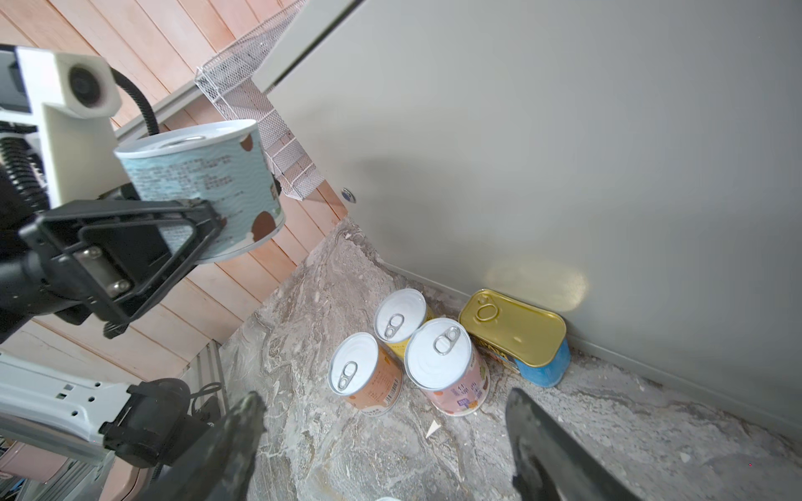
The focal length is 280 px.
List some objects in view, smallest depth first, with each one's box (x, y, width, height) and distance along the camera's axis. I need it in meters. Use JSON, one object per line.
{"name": "blue tin can", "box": [459, 289, 112, 98], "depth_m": 0.261}
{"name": "pink tin can", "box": [404, 318, 86, 98], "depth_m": 0.286}
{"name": "orange tin can", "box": [328, 332, 75, 84], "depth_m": 0.325}
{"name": "yellow tin can", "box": [374, 288, 60, 72], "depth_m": 0.356}

